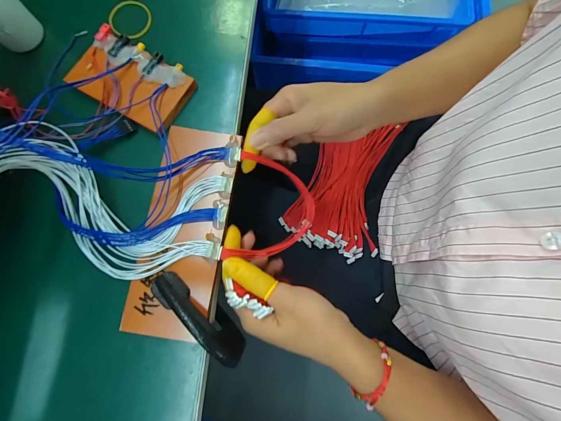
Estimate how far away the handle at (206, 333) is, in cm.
27.5
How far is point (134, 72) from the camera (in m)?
0.320
